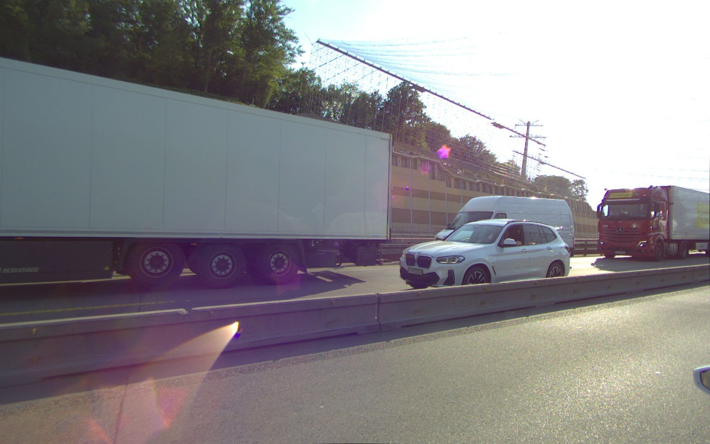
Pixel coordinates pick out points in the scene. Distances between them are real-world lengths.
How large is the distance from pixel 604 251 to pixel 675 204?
5.03 meters

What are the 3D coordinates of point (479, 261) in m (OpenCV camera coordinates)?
(2.54, 0.74, 7.58)

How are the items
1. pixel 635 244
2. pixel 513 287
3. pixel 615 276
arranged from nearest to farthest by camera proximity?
pixel 513 287
pixel 615 276
pixel 635 244

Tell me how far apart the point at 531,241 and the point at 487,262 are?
1.49 meters

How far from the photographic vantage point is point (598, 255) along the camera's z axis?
67.1ft

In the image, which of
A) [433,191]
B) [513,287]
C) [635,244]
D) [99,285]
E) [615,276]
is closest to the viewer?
[513,287]

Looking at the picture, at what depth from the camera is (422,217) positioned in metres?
69.1

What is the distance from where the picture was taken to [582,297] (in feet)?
26.0

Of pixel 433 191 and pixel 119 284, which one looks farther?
pixel 433 191

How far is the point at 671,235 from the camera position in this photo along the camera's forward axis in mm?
20478

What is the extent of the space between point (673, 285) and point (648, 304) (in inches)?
152

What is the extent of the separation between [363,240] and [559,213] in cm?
981

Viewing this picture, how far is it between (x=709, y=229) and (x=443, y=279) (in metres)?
27.3

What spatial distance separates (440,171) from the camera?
244ft

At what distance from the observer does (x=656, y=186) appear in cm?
1961

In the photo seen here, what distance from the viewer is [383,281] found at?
9.41 meters

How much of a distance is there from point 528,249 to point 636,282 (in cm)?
375

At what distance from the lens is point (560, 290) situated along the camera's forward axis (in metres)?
7.75

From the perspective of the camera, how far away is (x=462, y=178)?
78.6m

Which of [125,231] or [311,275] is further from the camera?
[311,275]

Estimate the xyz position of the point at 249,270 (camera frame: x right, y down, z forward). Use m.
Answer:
(-3.10, 1.25, 10.38)

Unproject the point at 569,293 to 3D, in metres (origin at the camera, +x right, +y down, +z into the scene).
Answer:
(4.55, 1.41, 7.83)

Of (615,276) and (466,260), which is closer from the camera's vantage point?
(466,260)
